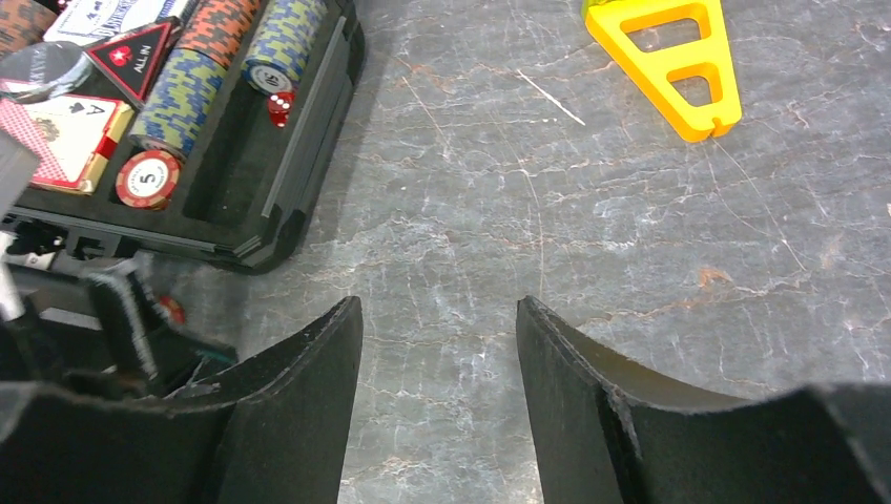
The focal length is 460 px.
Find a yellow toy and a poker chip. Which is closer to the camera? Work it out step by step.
Yellow toy: pixel (697, 58), depth ≈ 31.8 cm
Poker chip: pixel (146, 181), depth ≈ 27.9 cm
Depths: 27.9 < 31.8
Closer: poker chip
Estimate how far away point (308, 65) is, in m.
0.302
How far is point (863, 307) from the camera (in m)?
0.270
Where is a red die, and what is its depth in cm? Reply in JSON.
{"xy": [280, 102], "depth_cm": 29.9}
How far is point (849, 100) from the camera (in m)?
0.314
